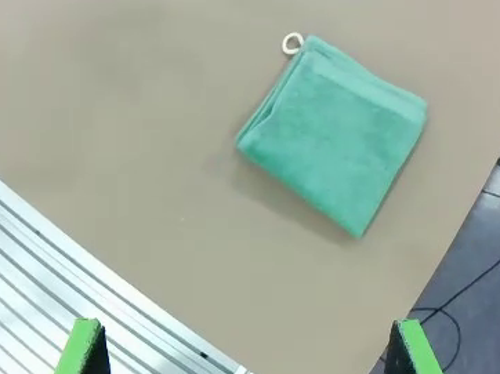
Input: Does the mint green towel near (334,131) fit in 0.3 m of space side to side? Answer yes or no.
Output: yes
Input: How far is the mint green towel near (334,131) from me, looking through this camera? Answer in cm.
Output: 55.5
